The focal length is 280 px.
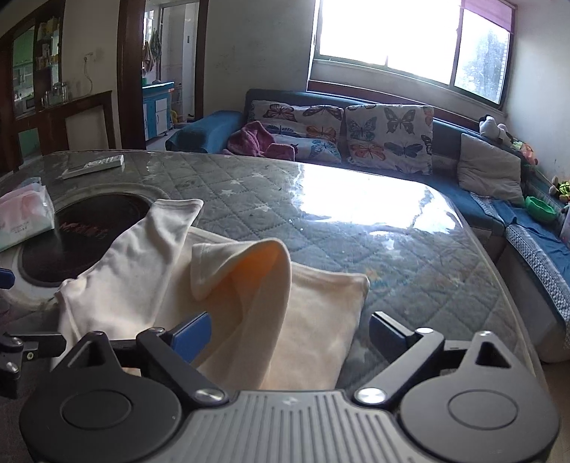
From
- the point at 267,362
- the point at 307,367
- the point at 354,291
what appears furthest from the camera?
the point at 354,291

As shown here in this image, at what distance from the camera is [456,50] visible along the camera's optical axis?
192.4cm

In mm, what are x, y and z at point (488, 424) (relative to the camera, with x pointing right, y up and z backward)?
(43, -40, -35)

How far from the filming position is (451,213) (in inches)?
18.07

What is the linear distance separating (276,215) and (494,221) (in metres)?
1.46

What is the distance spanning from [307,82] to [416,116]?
806 millimetres

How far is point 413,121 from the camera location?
159.9 centimetres

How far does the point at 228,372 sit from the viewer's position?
0.16 meters

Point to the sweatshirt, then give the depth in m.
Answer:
(253, 307), 0.195 m

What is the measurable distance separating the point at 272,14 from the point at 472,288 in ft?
6.81

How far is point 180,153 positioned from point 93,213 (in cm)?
28.7

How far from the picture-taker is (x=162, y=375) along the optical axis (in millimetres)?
65

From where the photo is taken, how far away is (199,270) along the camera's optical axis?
0.25 m

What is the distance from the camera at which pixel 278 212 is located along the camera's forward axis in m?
0.40

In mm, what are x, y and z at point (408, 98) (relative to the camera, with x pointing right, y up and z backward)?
(1142, 1268, -2195)

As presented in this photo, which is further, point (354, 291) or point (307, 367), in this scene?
point (354, 291)

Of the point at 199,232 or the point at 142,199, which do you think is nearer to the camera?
the point at 199,232

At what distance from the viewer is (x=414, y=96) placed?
217.9 cm
